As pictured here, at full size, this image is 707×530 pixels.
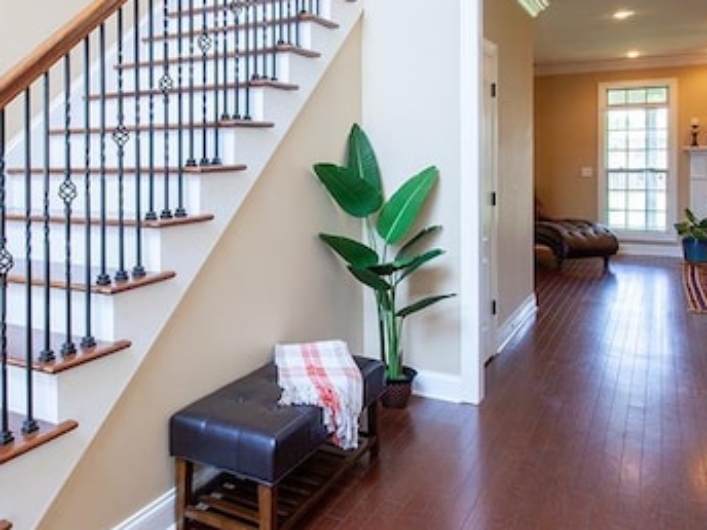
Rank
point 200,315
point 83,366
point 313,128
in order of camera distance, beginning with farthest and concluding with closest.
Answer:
point 313,128
point 200,315
point 83,366

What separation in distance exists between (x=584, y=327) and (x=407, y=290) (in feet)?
7.92

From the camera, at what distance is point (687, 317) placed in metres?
6.40

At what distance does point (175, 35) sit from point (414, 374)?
240 centimetres

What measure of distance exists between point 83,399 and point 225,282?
0.92 m

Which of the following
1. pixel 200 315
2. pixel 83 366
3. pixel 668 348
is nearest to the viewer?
pixel 83 366

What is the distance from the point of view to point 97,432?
6.91 feet

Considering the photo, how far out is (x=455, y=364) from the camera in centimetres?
409

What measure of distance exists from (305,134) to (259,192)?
0.56 meters

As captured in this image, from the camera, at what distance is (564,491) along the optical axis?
2.96 meters

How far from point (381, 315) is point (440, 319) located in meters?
0.36

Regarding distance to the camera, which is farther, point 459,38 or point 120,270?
point 459,38

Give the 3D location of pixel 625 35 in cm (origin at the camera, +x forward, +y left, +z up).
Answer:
(871, -324, 278)

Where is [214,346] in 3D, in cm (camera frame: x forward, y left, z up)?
(276, 59, -34)

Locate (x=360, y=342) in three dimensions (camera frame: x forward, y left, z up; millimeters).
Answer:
(4280, -28, -485)

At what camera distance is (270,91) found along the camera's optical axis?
10.3 feet

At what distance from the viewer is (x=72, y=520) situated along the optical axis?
6.72 feet

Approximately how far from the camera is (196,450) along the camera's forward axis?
7.98ft

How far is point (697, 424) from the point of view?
3.79m

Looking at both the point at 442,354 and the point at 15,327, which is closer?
the point at 15,327

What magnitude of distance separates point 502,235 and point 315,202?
2.09m

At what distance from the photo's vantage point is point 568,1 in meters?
6.64

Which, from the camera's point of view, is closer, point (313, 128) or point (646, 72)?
point (313, 128)
